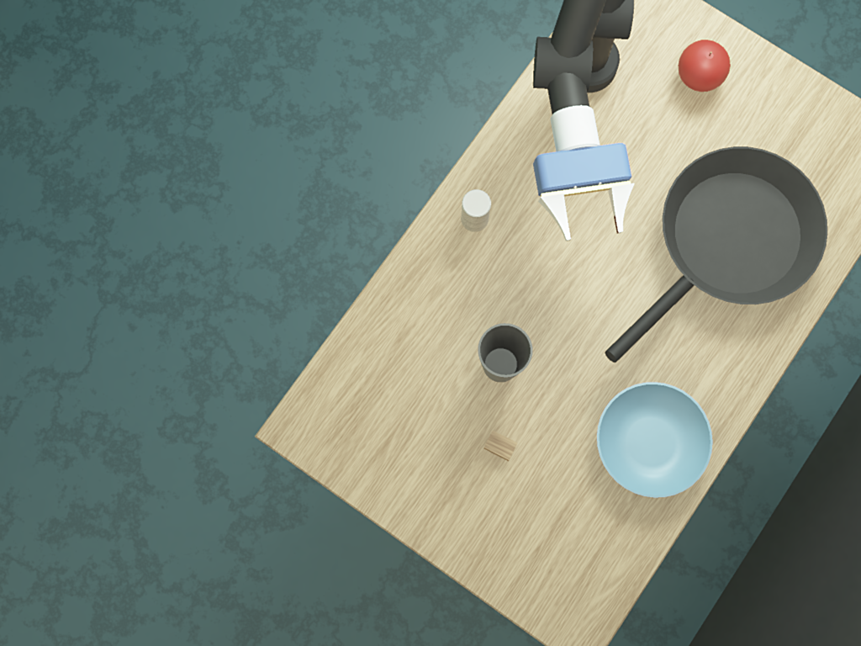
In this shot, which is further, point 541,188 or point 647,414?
point 647,414

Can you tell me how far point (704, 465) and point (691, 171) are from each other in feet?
1.418

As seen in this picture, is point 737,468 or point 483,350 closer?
point 483,350

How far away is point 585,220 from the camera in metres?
1.716

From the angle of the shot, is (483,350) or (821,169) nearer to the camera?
(483,350)

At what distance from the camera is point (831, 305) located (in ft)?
7.799

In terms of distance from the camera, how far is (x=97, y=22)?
99.22 inches

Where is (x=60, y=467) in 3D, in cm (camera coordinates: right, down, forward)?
(-74.4, 29.0, 231.4)

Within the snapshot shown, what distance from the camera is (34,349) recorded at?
236.5cm

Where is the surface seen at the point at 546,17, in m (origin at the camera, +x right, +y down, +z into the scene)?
(0.255, -0.669, 2.518)

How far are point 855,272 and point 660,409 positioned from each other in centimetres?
95.4

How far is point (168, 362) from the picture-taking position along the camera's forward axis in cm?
235.8

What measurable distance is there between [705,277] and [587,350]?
206 mm

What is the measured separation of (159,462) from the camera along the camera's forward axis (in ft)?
7.594

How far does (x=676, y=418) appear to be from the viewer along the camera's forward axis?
1.646 meters

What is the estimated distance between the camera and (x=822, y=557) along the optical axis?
5.901ft

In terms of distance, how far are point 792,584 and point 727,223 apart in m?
0.605
